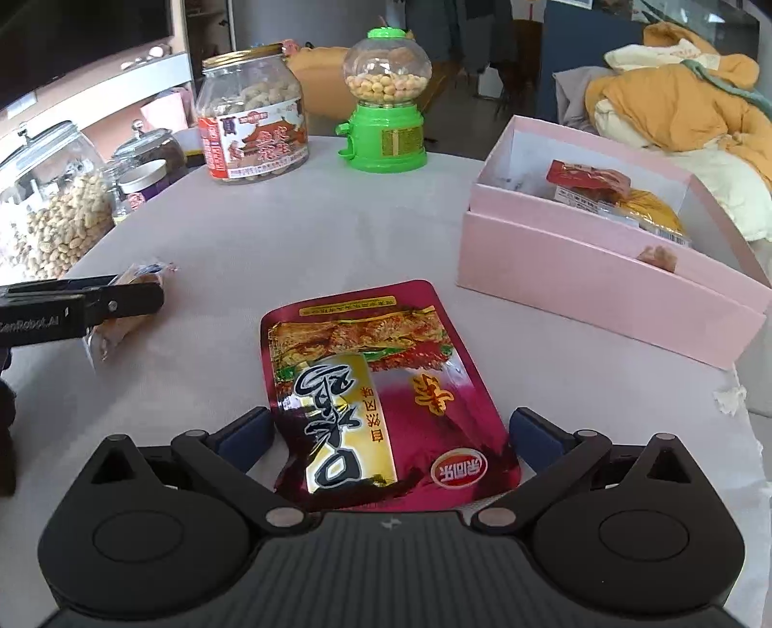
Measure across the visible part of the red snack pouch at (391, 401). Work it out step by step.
Real size ≈ 8.2 cm
Endpoints: (275, 423), (484, 385)
Apparent size = √((484 - 275)² + (423 - 385)²) = 212 px
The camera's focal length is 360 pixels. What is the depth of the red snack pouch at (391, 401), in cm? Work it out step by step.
Distance = focal length · real size / apparent size = 360 · 8.2 / 212 = 13.9 cm
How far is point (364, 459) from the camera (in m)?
0.115
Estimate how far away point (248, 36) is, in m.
1.995
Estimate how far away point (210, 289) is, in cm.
21.7
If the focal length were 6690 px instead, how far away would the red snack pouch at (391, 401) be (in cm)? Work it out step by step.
Distance = focal length · real size / apparent size = 6690 · 8.2 / 212 = 258.8 cm
